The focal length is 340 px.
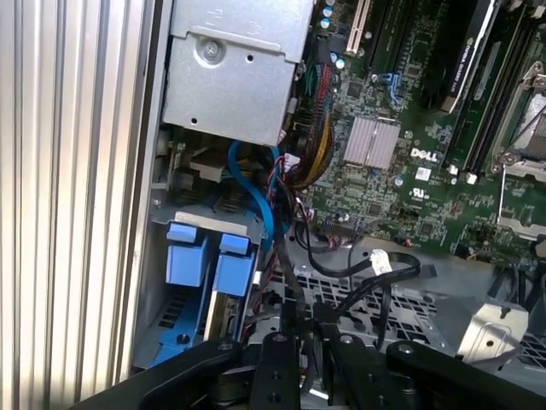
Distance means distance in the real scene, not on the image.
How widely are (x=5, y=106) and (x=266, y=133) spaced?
0.31 m

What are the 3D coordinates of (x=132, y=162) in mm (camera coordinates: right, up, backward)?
(-148, 48, -351)

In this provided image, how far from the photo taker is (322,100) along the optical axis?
23.5 cm

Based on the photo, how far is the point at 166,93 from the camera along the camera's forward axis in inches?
6.82

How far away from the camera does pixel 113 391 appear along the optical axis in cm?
8.4

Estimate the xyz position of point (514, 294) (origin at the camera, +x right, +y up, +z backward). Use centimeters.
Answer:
(26.6, -9.4, -36.7)

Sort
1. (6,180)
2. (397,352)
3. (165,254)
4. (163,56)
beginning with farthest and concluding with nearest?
(6,180) → (165,254) → (163,56) → (397,352)

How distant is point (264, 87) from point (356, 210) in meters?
0.20

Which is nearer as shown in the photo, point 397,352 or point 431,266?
point 397,352

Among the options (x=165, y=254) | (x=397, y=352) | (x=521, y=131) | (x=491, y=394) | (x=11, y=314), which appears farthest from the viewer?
(x=11, y=314)

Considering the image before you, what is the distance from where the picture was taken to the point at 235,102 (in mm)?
173

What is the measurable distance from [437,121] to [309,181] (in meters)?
0.14

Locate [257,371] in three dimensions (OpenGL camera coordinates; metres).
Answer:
(-0.004, -0.044, -0.091)

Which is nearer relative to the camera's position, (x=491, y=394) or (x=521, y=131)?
(x=491, y=394)

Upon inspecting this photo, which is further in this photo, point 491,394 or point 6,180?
point 6,180

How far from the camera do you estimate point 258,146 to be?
0.26m

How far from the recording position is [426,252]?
357mm

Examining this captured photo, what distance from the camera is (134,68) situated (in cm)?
32.5

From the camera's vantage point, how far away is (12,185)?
1.166ft

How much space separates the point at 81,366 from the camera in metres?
0.42

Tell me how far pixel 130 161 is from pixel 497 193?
14.67 inches

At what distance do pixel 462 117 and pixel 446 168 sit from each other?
4.7 centimetres

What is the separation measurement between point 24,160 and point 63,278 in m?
0.14
